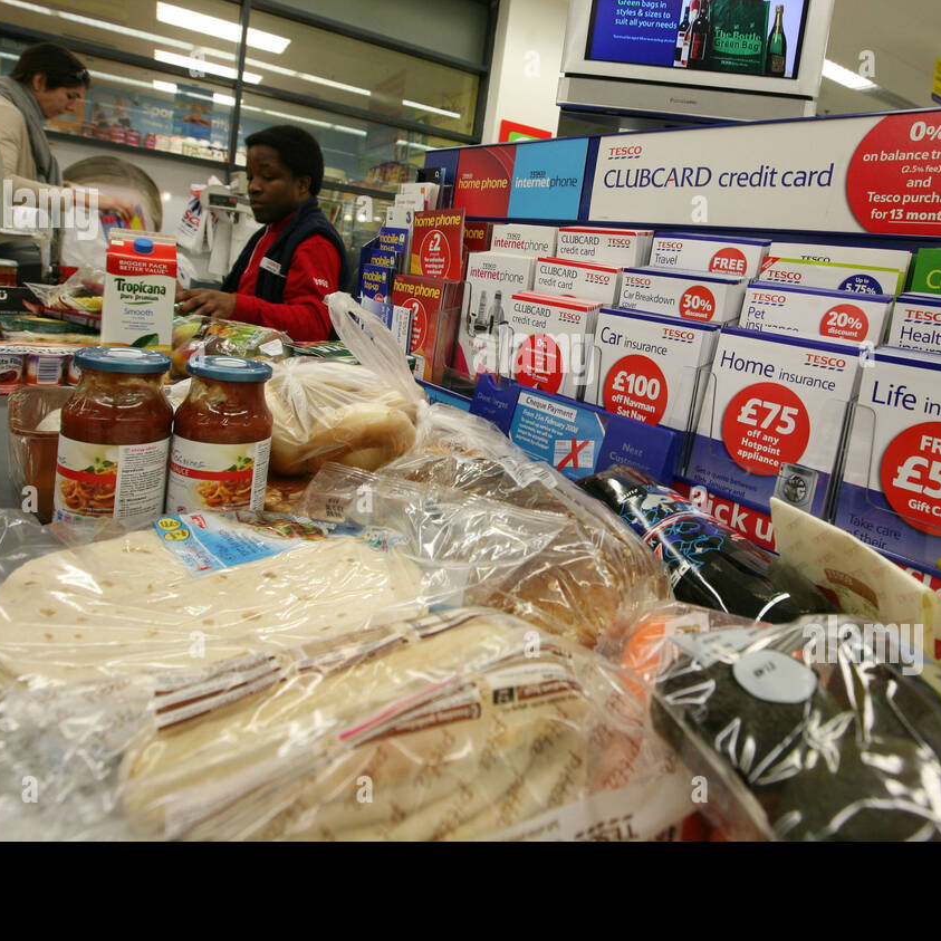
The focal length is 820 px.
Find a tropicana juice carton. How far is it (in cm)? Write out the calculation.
Position in the image: (140, 293)
Edges: (136, 347), (142, 236)
Apparent size = √((142 − 136)² + (347 − 236)²) = 111 px
True size ≈ 21.0 cm
Depth = focal length × true size / apparent size = 820 × 21.0 / 111 = 155.1 cm
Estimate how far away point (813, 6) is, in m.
2.153
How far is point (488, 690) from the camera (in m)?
0.765
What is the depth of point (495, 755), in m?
0.731
